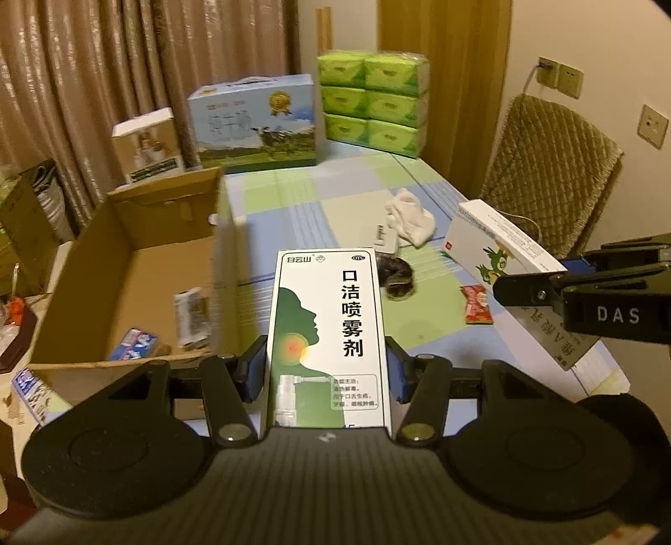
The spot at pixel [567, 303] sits 4 inches from the camera.
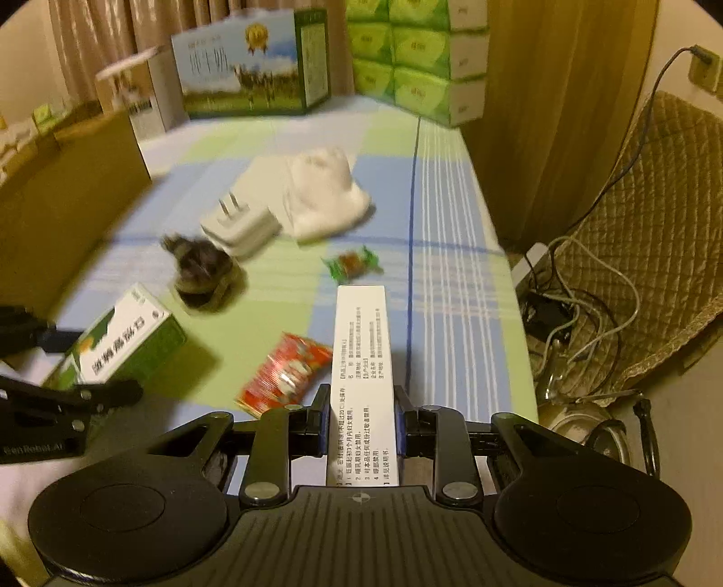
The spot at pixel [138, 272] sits 12 inches from the camera.
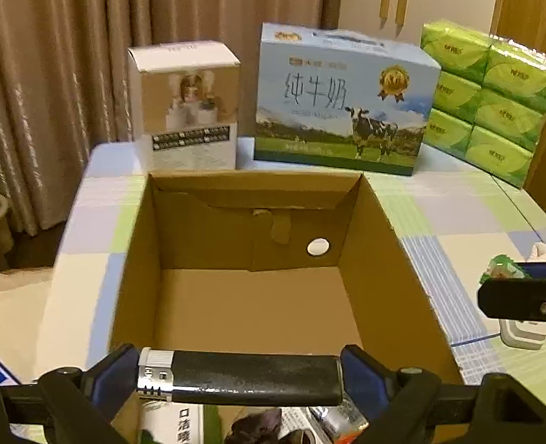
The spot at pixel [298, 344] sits 15 inches from the camera.
